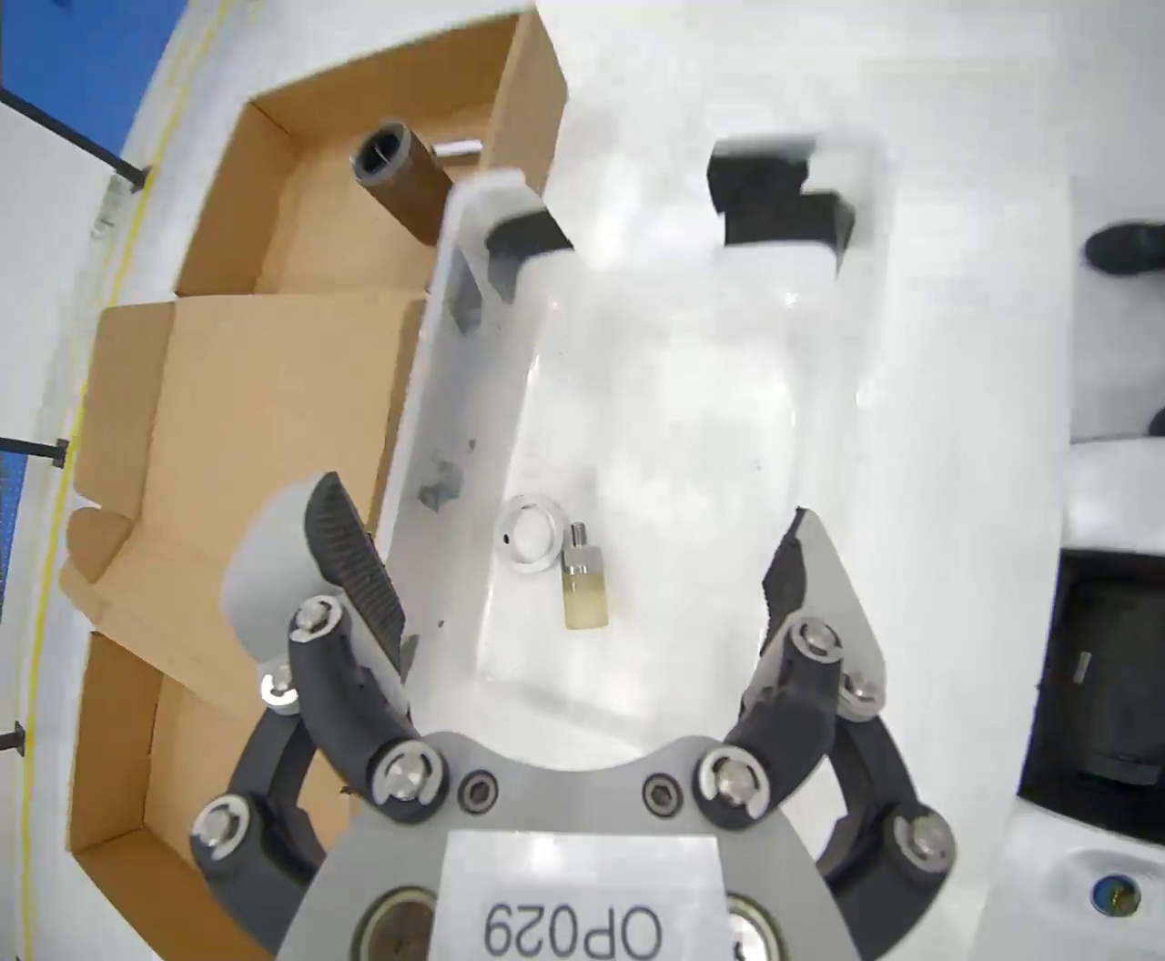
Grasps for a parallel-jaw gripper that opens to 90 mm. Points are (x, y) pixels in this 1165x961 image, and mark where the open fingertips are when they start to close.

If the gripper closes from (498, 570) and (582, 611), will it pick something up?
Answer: No

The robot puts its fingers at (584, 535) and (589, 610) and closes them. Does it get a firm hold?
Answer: No

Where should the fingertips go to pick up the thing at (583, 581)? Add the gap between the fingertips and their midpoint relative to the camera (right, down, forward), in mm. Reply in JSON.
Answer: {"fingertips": [[552, 579], [624, 570]], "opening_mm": 45, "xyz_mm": [14, 51, 258]}

